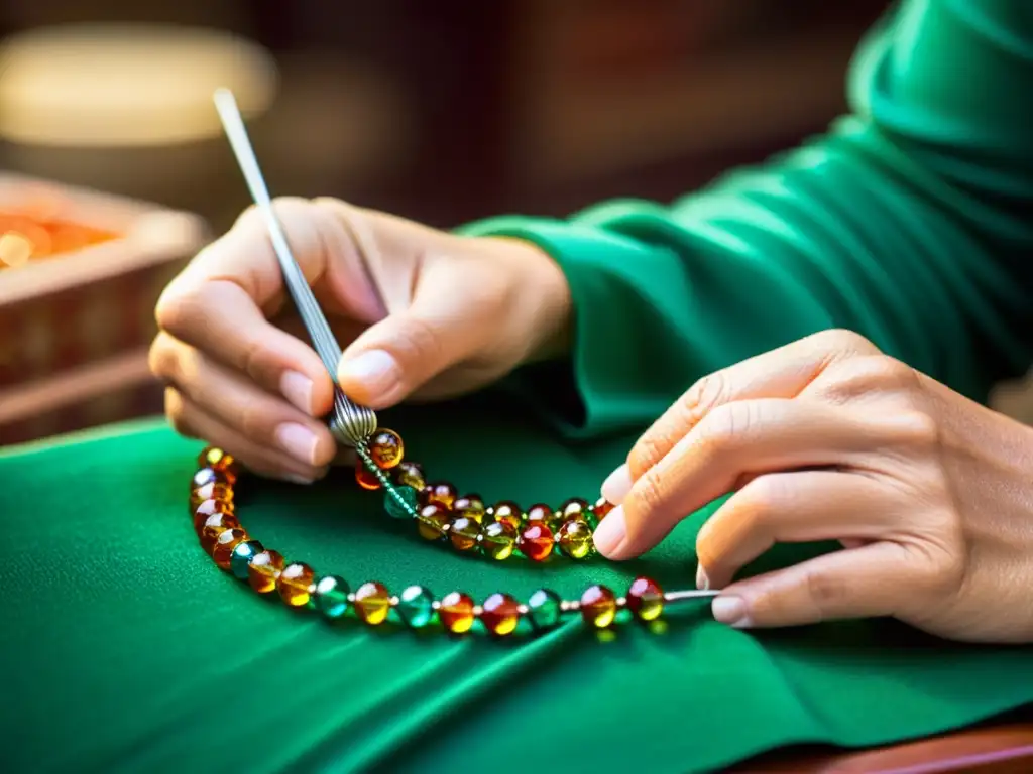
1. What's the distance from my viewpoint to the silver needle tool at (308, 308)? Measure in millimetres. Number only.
491
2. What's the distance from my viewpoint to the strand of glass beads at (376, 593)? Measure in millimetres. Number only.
438
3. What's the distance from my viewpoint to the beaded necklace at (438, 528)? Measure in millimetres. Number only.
470
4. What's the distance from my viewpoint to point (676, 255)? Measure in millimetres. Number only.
544
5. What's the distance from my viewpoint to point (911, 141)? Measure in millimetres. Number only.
578
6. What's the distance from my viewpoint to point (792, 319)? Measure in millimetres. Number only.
532
